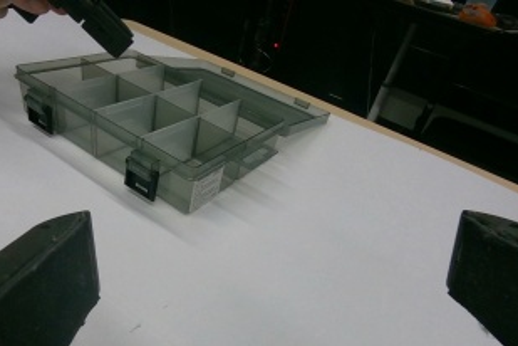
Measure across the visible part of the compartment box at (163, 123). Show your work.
Actual size ≈ 22.0 cm
Endpoints: (25, 66), (258, 163)
Size in the image = √((258 - 25)² + (163 - 66)²) = 252 px
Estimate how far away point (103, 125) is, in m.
0.269
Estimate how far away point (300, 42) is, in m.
1.810
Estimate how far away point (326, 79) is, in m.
1.839
